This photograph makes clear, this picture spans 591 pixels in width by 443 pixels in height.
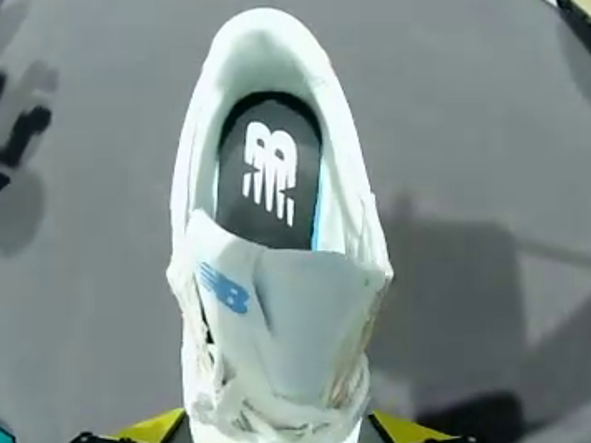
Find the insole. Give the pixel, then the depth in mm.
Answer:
[268,173], 197 mm

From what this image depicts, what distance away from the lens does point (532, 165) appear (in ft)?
0.789

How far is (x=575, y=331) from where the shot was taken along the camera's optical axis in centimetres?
21.8

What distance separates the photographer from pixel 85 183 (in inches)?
9.25

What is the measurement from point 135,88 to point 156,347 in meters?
0.200

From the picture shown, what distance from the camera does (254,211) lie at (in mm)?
194

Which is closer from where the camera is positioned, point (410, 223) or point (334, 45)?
point (410, 223)

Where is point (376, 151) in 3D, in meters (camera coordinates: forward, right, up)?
(0.239, 0.055, 0.050)

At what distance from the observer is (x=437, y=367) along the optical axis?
21.4cm

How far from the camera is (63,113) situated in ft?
0.807

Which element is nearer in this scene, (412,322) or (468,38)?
(412,322)

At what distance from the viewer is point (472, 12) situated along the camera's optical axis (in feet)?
0.877

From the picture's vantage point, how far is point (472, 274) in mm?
225

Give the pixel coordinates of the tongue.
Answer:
(264, 316)

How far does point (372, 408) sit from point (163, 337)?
151 mm

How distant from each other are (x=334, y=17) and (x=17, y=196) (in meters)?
0.304

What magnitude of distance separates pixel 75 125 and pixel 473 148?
12.38 inches

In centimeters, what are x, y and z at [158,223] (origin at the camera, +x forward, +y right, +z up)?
(23.0, -9.4, 0.1)

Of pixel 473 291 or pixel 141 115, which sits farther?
pixel 141 115
